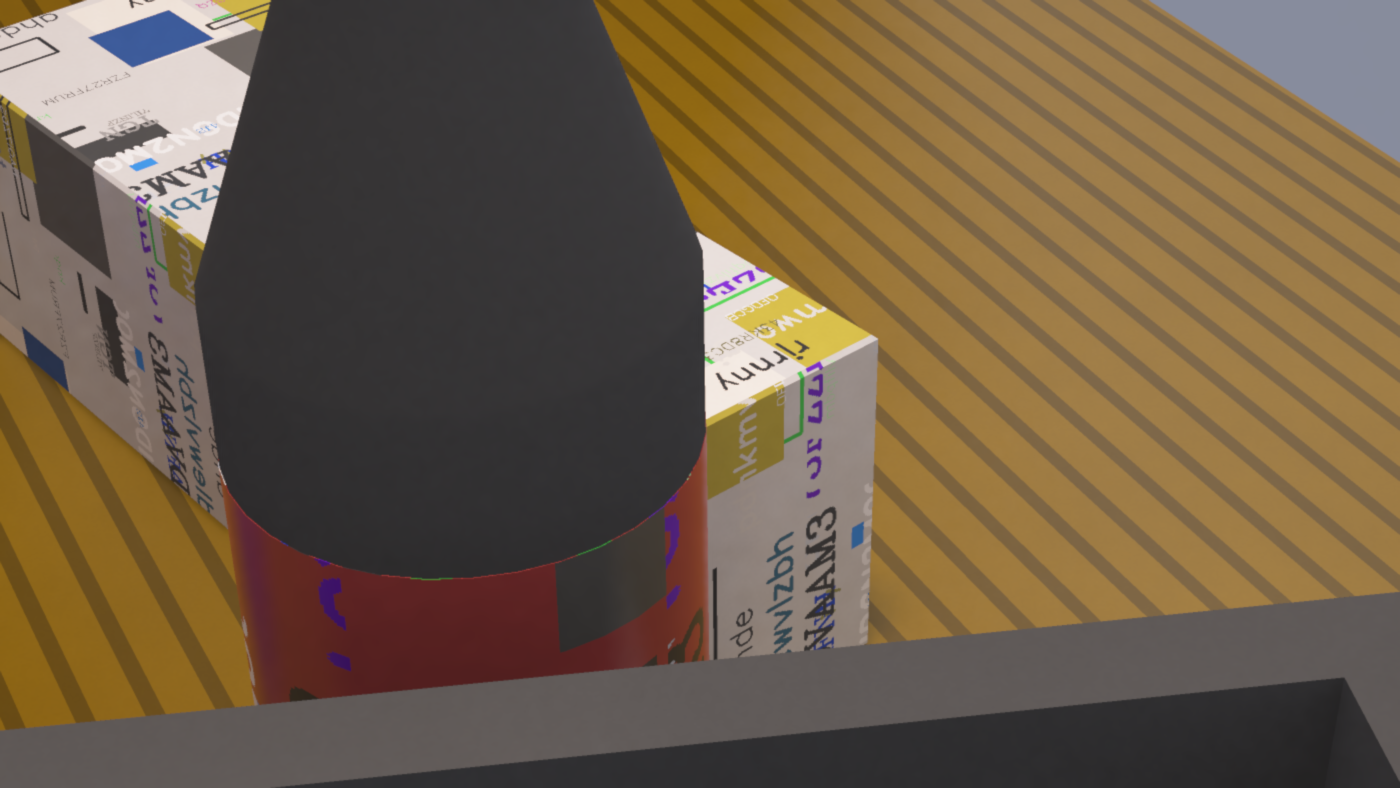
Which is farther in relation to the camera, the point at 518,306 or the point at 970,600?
the point at 970,600

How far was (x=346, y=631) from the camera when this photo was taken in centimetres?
29.0

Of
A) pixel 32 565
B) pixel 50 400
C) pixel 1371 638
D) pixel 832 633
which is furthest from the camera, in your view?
pixel 50 400

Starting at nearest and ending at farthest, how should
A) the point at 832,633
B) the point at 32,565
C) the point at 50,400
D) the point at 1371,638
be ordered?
1. the point at 1371,638
2. the point at 832,633
3. the point at 32,565
4. the point at 50,400

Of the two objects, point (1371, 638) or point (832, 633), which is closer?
point (1371, 638)

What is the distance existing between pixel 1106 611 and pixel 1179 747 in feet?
0.653

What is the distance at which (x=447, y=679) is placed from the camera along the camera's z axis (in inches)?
11.45

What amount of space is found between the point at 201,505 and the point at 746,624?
0.404ft

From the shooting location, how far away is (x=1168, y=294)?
54.3 centimetres

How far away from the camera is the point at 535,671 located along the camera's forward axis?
29.2 cm

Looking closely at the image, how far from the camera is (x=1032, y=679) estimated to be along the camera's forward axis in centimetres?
25.5

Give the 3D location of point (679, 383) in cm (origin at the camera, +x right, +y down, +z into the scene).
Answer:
(-0.2, -0.1, 28.8)

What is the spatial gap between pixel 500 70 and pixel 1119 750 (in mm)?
96

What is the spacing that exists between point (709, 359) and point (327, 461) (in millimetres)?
136

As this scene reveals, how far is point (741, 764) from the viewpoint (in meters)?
0.250

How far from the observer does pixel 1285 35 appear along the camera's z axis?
243.5cm

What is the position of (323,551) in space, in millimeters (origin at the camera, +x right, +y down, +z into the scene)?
(-43, 18, 284)

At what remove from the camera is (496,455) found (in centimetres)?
27.3

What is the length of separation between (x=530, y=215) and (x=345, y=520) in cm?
4.2

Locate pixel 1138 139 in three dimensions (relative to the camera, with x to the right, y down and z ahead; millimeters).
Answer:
(106, -61, 600)

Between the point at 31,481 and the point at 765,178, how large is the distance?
0.618 ft

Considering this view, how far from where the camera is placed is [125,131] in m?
0.470
